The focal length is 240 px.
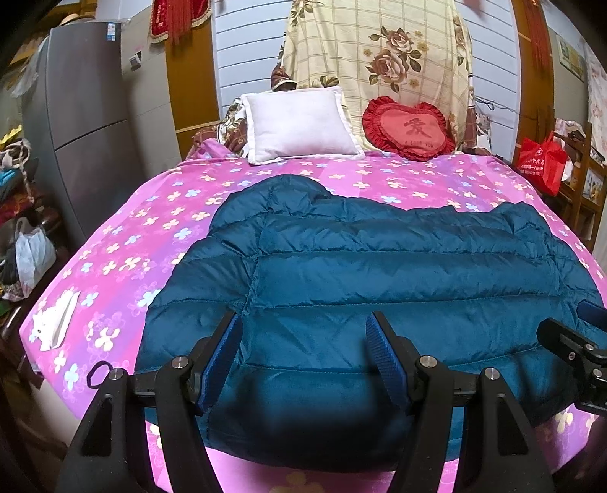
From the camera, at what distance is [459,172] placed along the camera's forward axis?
68.6 cm

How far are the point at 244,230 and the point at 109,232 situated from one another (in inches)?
19.61

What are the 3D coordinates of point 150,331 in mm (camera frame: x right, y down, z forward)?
(-114, 62, 140)

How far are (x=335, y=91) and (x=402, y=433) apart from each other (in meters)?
1.096

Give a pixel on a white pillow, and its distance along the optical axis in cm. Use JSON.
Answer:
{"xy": [301, 126], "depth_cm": 76.4}

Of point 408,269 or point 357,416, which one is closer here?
point 357,416

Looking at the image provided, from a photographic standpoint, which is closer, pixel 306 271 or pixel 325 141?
pixel 306 271

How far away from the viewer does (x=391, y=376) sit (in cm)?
7.7

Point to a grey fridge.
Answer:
[86, 143]

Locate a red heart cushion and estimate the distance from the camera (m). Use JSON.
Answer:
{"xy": [409, 130], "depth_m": 0.881}

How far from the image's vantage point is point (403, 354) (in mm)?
79

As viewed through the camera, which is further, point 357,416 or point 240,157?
point 240,157

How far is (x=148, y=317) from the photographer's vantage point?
149 mm

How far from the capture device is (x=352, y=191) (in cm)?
52.8

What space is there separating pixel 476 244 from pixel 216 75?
140.2 centimetres

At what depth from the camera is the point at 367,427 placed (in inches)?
3.97

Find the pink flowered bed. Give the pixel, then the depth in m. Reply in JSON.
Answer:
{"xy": [125, 242], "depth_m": 0.414}

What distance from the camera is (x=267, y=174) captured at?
65.1 cm

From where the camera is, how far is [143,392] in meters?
0.058

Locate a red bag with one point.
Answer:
[543, 164]

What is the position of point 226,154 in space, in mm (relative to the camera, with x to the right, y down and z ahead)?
(-305, -364, 848)

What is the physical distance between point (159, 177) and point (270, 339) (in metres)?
0.713
